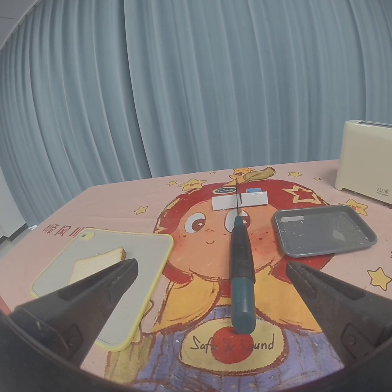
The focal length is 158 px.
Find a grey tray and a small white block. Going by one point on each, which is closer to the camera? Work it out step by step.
Grey tray: at (322, 231), depth ≈ 21.5 cm
Small white block: at (221, 202), depth ≈ 32.6 cm
Depths: 21.5 < 32.6
Closer: grey tray
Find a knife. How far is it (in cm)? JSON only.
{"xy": [241, 262], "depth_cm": 13.9}
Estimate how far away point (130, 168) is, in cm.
111.3
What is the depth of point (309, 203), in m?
0.298
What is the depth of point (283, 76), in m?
0.808
